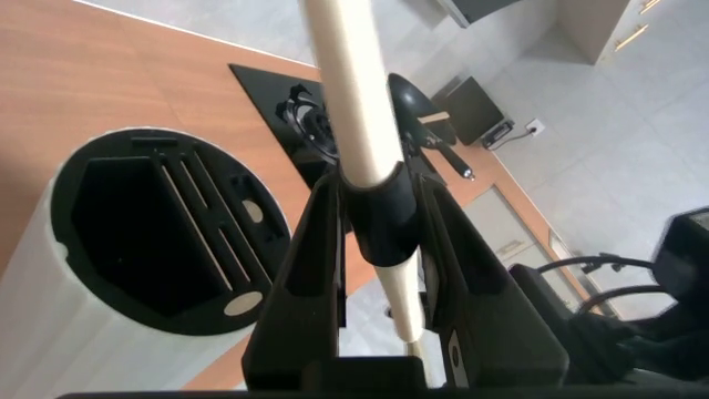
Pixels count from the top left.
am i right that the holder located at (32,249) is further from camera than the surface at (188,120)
Nope
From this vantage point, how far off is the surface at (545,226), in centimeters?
Close to 193.9 centimeters.
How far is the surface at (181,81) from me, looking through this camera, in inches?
23.0 inches or so.
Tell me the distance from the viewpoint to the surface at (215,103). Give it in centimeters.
Maybe 61.6 centimeters.
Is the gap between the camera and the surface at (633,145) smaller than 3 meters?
Yep
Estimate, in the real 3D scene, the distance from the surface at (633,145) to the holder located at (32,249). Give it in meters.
That's roughly 2.278 meters.
